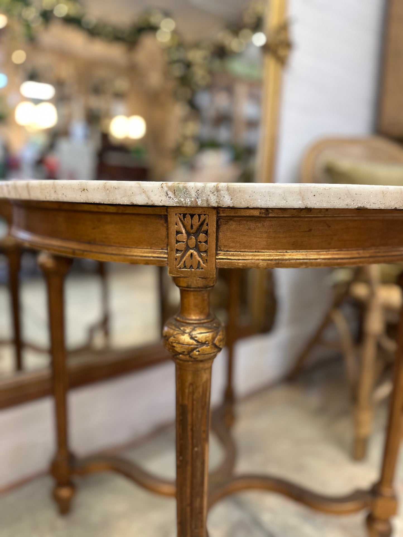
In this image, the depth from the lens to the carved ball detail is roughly 67 cm.
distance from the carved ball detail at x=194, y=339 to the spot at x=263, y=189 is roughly 20 cm
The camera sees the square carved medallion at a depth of 65 cm.
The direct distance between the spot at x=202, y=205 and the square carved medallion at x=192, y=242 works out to 5 cm.
